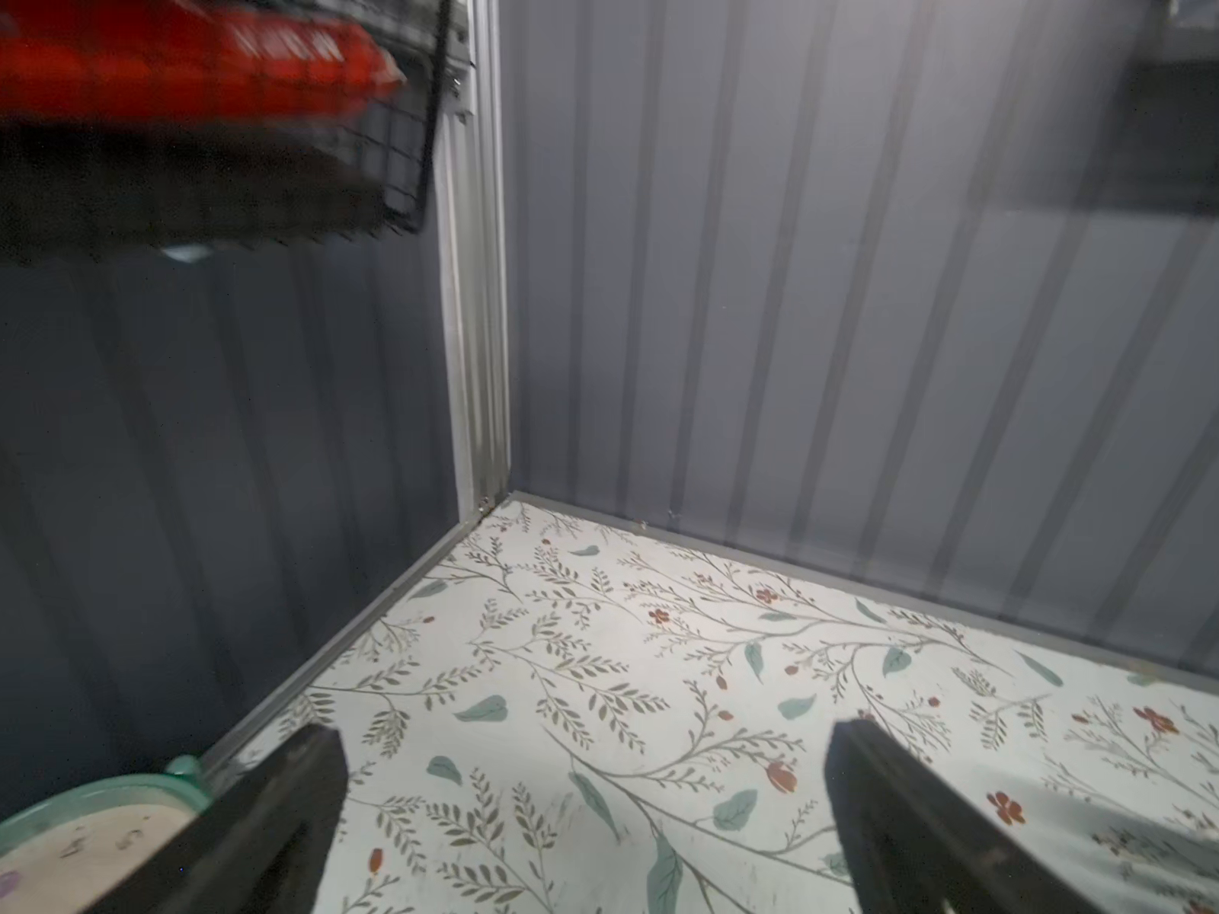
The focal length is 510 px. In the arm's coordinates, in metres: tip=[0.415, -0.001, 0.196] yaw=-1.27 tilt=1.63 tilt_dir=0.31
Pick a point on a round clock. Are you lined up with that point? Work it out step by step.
Round clock: pixel (71, 847)
Where the gripper would land if lowered straight down: below the image
Gap right in the image ≈ -0.217 m
Gap up in the image ≈ 0.070 m
Image right, in the arm's axes = (cos(yaw), sin(yaw)) = (cos(-1.27), sin(-1.27)) = (0.296, -0.955)
Image up, in the arm's axes = (-sin(yaw), cos(yaw)) = (0.955, 0.296)
Move = gap right × image right + gap up × image up = -0.217 × (0.296, -0.955) + 0.070 × (0.955, 0.296) = (0.003, 0.228) m
Goal = tip + move = (0.415, -0.001) + (0.003, 0.228) = (0.418, 0.227) m
Length of the move = √(0.003² + 0.228²) = 0.228 m
Lined up (within 0.02 m)? 0.228 ≥ 0.02, so no
